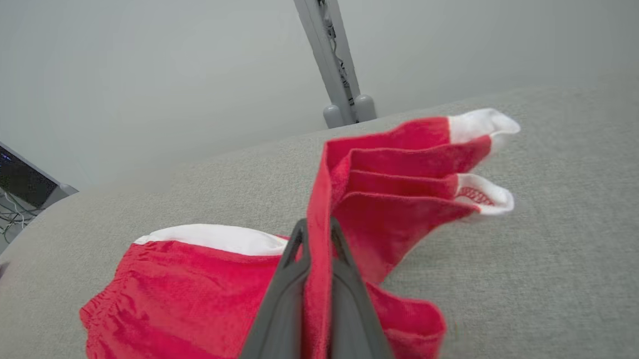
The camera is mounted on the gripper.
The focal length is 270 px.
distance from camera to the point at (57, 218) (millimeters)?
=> 440 millimeters.
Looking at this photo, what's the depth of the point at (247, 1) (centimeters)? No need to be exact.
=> 47 centimeters.
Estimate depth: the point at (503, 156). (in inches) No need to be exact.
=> 9 inches.
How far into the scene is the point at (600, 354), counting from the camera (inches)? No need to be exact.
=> 5 inches.
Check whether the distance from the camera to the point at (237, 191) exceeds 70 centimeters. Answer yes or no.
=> No.
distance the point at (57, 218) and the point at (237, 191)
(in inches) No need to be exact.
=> 15 inches.
